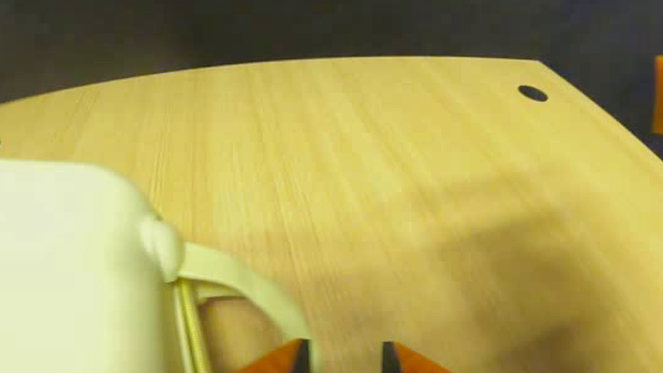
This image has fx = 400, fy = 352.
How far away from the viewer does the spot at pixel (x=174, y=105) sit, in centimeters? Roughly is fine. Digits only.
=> 47
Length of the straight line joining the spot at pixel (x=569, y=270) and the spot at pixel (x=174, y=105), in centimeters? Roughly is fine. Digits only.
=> 50
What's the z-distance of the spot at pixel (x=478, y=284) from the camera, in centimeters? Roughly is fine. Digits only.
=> 31
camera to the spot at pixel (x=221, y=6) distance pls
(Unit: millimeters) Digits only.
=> 429
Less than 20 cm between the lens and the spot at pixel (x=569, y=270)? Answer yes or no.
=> no
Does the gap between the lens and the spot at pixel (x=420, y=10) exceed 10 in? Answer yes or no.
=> yes
